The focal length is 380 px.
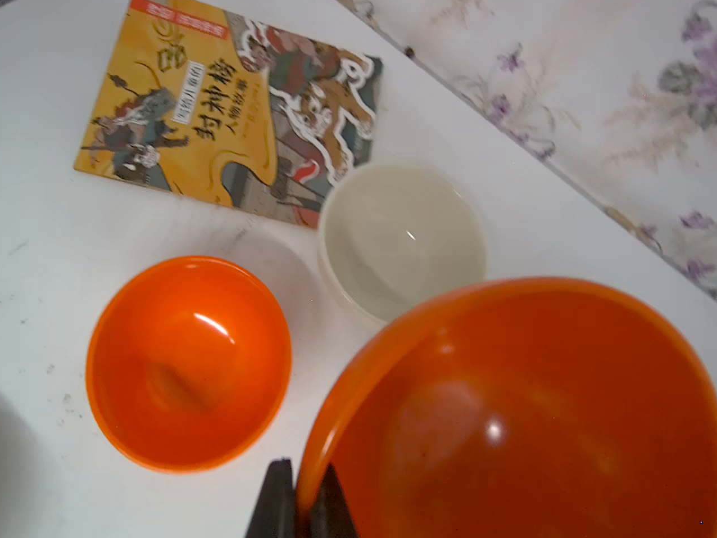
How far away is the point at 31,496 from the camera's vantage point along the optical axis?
0.20 metres

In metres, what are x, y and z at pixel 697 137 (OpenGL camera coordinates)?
(0.270, 0.100, -0.361)

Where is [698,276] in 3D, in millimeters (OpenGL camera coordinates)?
(324, -7, -434)

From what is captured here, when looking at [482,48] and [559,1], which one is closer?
[559,1]

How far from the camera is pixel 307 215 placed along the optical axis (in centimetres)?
30.5

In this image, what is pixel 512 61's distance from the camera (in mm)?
390

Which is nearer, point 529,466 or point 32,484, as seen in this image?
point 529,466

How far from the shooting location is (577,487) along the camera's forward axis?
136 mm

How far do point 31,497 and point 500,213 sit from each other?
0.40 metres

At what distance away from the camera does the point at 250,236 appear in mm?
290

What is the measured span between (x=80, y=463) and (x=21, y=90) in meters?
0.28

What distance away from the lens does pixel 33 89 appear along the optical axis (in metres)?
0.27

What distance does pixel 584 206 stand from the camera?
401mm

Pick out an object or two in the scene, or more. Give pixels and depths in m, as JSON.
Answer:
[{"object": "held orange bowl", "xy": [520, 444], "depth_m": 0.138}, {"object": "resting orange bowl", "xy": [189, 362], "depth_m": 0.224}]

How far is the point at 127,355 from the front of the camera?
0.635ft

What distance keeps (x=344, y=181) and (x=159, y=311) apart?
14.1 cm

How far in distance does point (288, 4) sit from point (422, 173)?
244 mm

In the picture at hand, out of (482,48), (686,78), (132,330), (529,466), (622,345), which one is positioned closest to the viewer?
(622,345)
